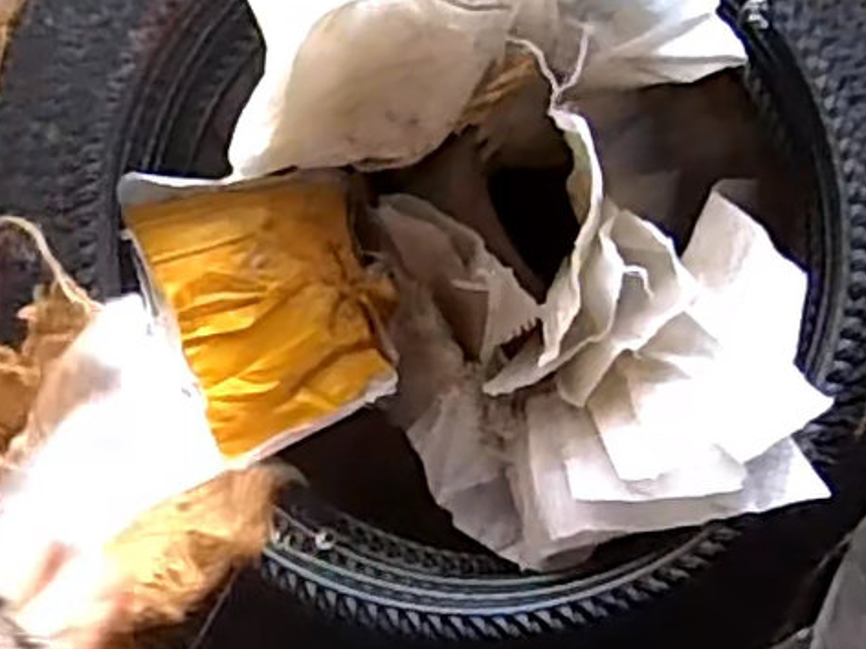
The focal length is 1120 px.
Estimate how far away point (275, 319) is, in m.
0.43
